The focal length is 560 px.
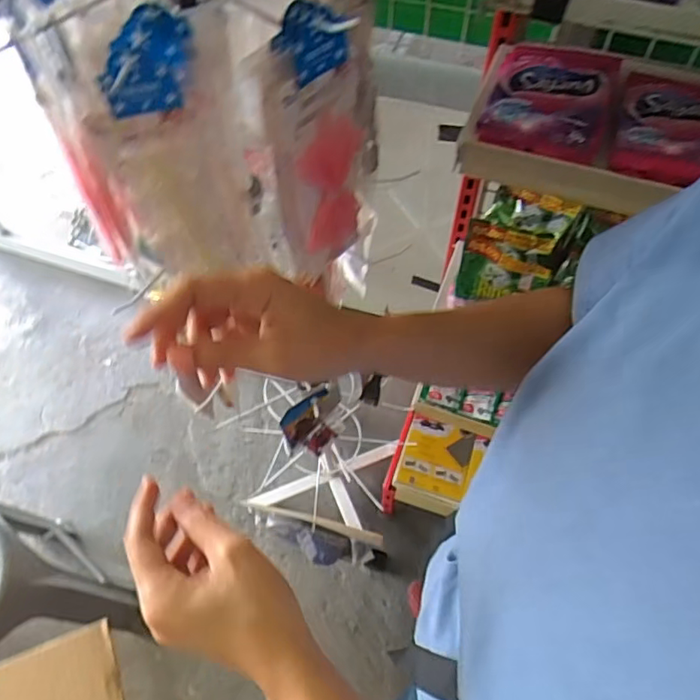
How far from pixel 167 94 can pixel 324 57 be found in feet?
0.362

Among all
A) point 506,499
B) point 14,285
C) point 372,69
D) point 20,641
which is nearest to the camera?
point 506,499

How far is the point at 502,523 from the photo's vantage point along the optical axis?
355mm

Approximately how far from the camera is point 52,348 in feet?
5.754

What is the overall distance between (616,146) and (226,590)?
0.538 m

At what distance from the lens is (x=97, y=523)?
1.458 m

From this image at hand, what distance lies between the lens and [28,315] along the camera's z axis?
1.832 m

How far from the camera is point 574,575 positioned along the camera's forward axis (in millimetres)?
279

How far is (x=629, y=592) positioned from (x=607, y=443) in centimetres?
7.6

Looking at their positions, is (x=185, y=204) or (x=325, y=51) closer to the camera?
(x=325, y=51)

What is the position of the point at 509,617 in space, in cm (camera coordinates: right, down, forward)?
(8.7, 14.7, 30.7)

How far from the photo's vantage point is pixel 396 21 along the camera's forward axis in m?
0.838

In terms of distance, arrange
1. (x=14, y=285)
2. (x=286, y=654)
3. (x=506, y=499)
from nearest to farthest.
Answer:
(x=286, y=654)
(x=506, y=499)
(x=14, y=285)

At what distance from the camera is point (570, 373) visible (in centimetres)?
33.6

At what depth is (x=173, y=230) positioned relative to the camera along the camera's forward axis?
49.0 cm

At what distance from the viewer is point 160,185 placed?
0.445 metres

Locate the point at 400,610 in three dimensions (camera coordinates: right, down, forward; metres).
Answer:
(0.121, 0.620, 1.337)

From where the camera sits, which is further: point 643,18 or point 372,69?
point 372,69

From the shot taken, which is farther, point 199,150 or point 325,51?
point 199,150

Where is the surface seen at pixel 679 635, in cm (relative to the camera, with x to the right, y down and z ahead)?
(12.9, 11.2, 22.0)

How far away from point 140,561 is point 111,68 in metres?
0.302

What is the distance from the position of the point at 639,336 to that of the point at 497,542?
0.151 meters

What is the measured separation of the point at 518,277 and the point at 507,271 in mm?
18
